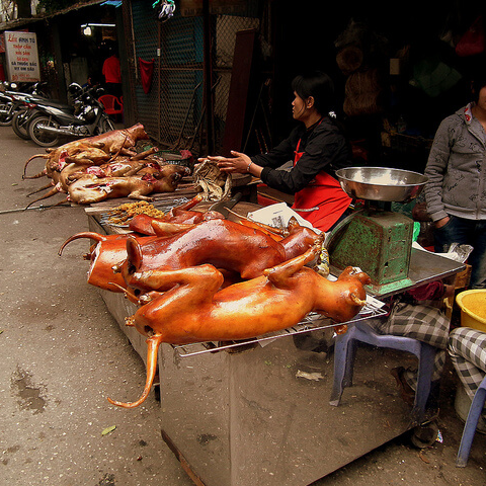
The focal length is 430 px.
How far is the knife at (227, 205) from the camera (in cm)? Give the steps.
Edges: (240, 192), (223, 216)
True size across the view ≈ 23.7 cm
Apparent size = sqrt((240 - 223)^2 + (216 - 192)^2) = 29 px
Depth = focal length * true size / apparent size = 430 * 23.7 / 29 = 351.4 cm
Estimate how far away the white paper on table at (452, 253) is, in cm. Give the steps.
Edges: (412, 244), (470, 254)
True size across the view ≈ 34.8 cm
Apparent size = sqrt((470 - 412)^2 + (254 - 244)^2) = 59 px
Depth = focal length * true size / apparent size = 430 * 34.8 / 59 = 253.6 cm
